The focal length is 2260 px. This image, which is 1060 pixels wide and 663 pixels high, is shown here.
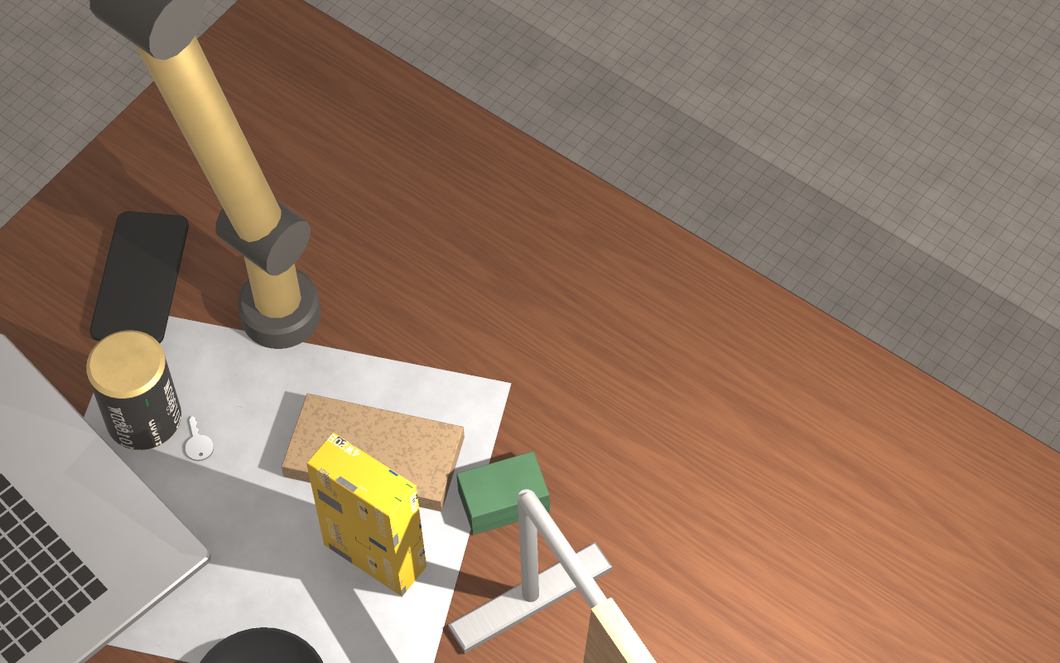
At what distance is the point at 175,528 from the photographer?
2.14 m

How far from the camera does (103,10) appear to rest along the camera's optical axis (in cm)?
176.6

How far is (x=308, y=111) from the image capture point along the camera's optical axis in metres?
2.41

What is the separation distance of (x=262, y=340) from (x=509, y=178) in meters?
0.32

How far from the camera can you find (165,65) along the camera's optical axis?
71.52 inches

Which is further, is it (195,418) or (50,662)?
(195,418)

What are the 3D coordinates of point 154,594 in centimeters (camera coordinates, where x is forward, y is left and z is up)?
(210.2, 34.9, -24.4)

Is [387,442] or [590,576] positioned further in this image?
[387,442]

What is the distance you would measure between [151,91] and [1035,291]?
4.347 feet

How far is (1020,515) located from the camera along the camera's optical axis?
7.030 ft

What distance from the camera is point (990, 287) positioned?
10.277 ft

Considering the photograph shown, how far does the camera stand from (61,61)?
336.8 centimetres

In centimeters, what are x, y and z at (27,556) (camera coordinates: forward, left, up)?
(212.4, 47.2, -21.1)

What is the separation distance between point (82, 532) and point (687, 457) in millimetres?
581

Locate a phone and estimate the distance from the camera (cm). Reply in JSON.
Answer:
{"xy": [140, 274], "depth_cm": 229.1}

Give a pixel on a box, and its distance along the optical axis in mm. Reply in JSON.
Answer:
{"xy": [368, 514], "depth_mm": 1997}

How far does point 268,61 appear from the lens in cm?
244.2

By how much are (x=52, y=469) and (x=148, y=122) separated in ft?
1.40

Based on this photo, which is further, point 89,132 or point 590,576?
point 89,132
